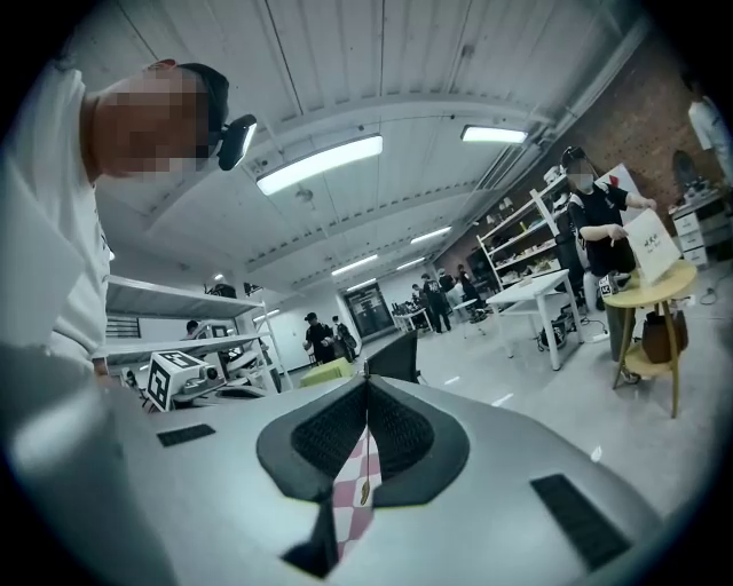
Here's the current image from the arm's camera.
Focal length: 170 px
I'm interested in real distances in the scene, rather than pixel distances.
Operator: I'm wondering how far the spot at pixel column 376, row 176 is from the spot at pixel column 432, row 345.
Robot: about 11.4 feet
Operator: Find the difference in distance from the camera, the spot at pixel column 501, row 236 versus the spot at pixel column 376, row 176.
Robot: about 4.4 feet
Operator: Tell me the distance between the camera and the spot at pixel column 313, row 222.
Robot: about 8.8 feet
